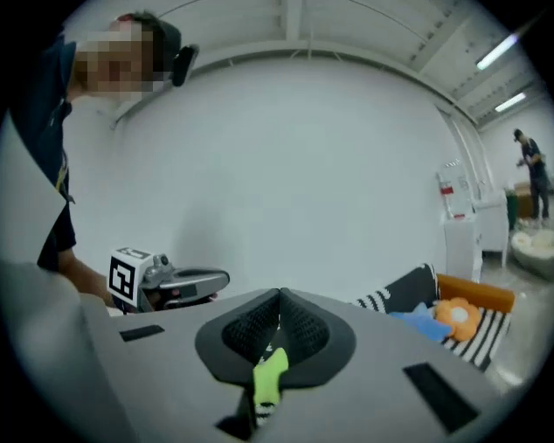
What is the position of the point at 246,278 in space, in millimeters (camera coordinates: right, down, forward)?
(-160, 300, 661)

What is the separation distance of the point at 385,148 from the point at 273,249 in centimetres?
108.9

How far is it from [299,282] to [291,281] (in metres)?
0.043

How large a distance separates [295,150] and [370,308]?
3.308 ft

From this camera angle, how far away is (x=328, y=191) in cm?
71.0

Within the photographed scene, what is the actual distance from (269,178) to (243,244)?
0.381 meters

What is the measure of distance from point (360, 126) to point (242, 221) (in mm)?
1072

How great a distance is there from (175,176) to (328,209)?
0.954m

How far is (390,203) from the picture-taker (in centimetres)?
70.9

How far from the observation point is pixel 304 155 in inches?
28.58

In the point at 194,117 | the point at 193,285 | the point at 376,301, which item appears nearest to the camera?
the point at 193,285

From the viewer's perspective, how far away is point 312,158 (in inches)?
28.55

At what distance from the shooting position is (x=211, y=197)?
69.3 centimetres

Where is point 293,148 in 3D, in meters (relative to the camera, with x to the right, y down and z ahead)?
(0.096, -0.439, 0.728)

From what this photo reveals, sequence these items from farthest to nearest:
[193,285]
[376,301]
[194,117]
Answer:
1. [194,117]
2. [376,301]
3. [193,285]

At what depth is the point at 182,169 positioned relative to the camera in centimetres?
69.9

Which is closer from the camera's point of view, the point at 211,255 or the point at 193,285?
the point at 193,285

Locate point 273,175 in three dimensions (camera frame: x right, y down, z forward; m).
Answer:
(-0.017, -0.257, 0.710)

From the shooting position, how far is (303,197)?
2.311 feet

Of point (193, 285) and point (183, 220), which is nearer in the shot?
point (193, 285)

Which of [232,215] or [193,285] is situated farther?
[232,215]

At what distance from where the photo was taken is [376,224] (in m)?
0.696

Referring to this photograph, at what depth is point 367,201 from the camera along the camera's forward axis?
2.324 feet
